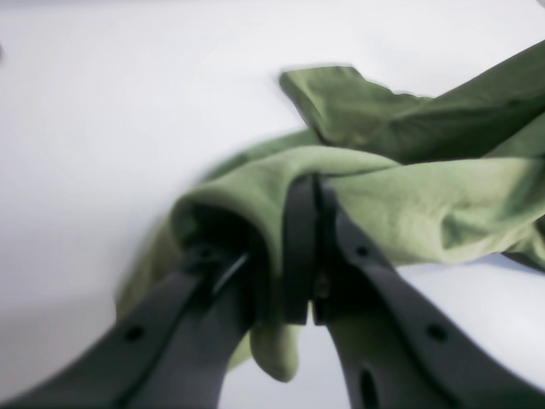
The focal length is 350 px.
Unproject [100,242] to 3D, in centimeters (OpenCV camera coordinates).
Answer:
(-15.9, 3.5, 33.3)

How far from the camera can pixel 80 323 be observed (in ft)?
0.968

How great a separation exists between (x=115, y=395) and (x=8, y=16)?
630 mm

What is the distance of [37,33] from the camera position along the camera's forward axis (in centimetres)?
48.2

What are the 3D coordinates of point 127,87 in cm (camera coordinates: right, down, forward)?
(-17.1, -13.8, 43.2)

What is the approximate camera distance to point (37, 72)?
442 mm

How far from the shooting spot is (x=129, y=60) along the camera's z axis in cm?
45.8

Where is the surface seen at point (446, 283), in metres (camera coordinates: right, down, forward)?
(0.159, 0.073, 0.312)

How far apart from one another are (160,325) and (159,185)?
0.317 m

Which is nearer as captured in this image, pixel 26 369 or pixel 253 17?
pixel 26 369

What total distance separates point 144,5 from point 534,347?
2.039ft

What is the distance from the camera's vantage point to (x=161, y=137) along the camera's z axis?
0.396 metres

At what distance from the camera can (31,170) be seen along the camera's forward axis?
0.369 metres

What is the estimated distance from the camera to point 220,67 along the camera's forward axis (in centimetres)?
45.5

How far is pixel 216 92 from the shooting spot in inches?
17.02

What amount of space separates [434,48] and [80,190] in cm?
48.4

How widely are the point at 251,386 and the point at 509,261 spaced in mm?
265

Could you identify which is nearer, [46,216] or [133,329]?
[133,329]

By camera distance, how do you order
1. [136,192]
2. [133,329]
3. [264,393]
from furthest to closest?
[136,192] → [264,393] → [133,329]

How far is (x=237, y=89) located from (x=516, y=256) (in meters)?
0.354

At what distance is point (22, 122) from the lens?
40.3 cm

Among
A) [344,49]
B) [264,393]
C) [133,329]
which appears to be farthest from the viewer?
[344,49]
